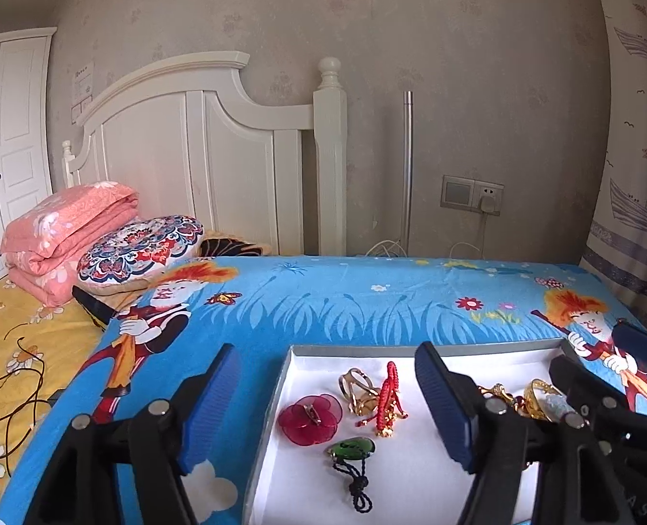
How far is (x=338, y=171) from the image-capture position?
74.2 centimetres

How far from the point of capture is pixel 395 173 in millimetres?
761

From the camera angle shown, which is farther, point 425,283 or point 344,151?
point 344,151

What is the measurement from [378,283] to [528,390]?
10.07 inches

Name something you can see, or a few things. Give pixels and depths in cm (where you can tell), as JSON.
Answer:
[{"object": "folded pink quilt", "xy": [64, 235]}, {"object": "red flower brooch", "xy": [307, 419], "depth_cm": 19.4}, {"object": "gold ring", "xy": [357, 389]}, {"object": "wall socket", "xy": [473, 194], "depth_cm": 71.7}, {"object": "shallow white-lined tray", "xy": [276, 418], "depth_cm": 19.7}, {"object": "black cord", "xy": [352, 451]}]

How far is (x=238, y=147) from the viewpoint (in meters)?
0.810

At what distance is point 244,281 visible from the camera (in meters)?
0.415

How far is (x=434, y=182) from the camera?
2.427 ft

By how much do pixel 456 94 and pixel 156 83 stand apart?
958 mm

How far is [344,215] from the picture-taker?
0.810m

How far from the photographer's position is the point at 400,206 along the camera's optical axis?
794mm

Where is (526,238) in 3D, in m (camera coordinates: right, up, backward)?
(0.582, 0.075, -0.708)

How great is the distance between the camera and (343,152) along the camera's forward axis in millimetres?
740

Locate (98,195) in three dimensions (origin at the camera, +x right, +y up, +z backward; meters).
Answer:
(-0.810, 0.251, -0.825)

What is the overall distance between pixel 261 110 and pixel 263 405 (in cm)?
76.0

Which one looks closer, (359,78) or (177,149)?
(359,78)

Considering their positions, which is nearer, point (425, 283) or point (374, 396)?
point (374, 396)

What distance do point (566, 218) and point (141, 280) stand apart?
3.654 ft
